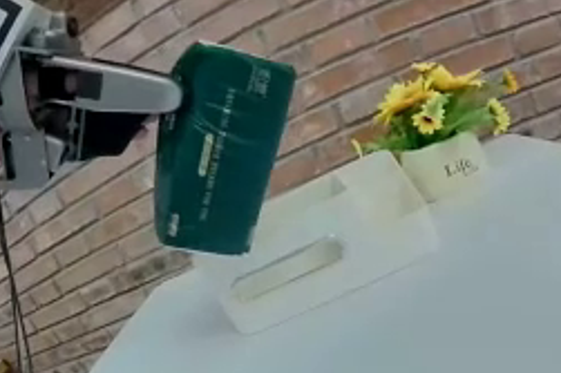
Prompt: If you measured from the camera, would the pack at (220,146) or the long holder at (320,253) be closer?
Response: The pack

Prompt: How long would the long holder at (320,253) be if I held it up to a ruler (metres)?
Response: 0.239 m

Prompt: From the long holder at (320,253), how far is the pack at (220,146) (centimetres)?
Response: 15.0 cm

